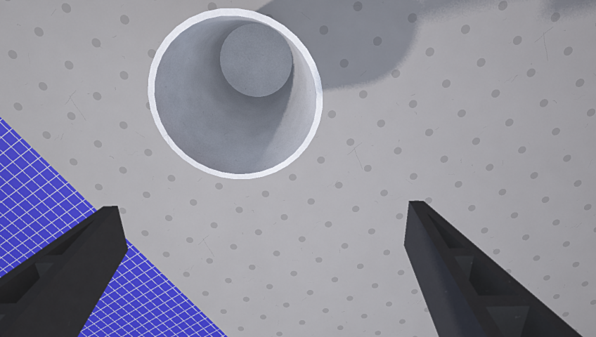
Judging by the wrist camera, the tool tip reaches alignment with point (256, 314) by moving down.
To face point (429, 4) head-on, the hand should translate 102 mm right and 48 mm up.
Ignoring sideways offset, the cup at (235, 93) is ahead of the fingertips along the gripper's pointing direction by 196 mm.
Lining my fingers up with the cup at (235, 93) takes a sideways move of 36 mm left.
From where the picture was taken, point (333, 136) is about 320 mm away.
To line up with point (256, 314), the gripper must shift left.
